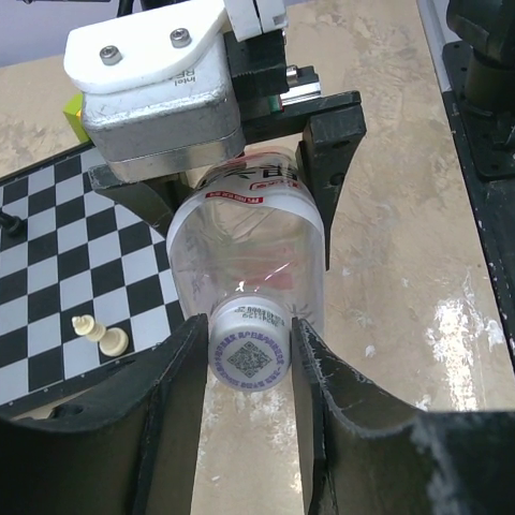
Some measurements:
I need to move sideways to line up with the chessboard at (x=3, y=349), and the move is 25 centimeters to the left.
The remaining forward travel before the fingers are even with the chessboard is 13 centimeters.
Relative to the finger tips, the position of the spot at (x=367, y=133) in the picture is higher.
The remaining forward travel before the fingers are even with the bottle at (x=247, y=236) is 5 centimeters.
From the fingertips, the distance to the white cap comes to 1 centimeter.
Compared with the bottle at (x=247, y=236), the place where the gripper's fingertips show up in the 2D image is lower.
